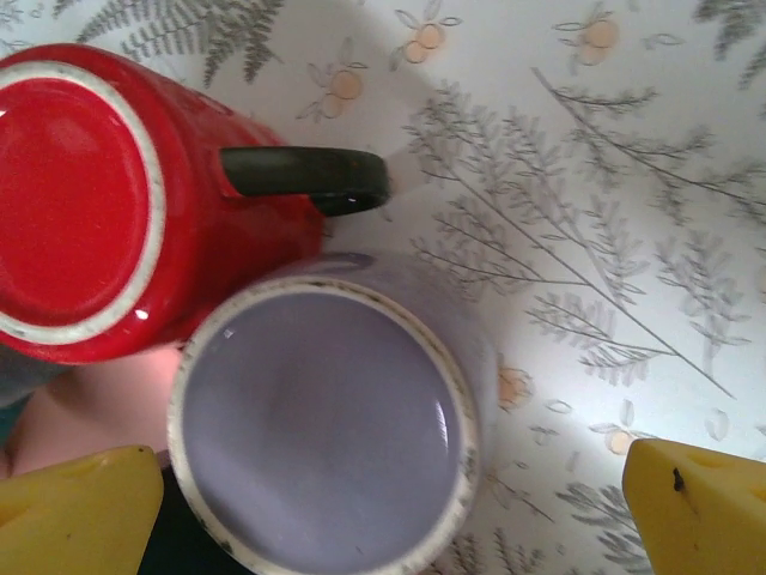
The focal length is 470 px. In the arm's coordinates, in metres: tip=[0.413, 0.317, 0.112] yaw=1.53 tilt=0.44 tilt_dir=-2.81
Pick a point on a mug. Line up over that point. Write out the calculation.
Mug: at (333, 407)
Spot straight below the gripper: (398, 449)
Error right in the picture ≈ -0.014 m
Error up in the picture ≈ 0.008 m
Picture right, in the arm's axes = (cos(yaw), sin(yaw)) = (cos(1.53), sin(1.53)) = (0.041, 0.999)
Picture up, in the arm's axes = (-sin(yaw), cos(yaw)) = (-0.999, 0.041)
Move = error right × picture right + error up × picture up = -0.014 × (0.041, 0.999) + 0.008 × (-0.999, 0.041) = (-0.009, -0.014) m
Target = tip + move = (0.413, 0.317) + (-0.009, -0.014) = (0.404, 0.303) m
Distance to move = √((-0.009)² + (-0.014)²) = 0.017 m
Lined up already (within 0.02 m)? 0.017 < 0.02, so yes
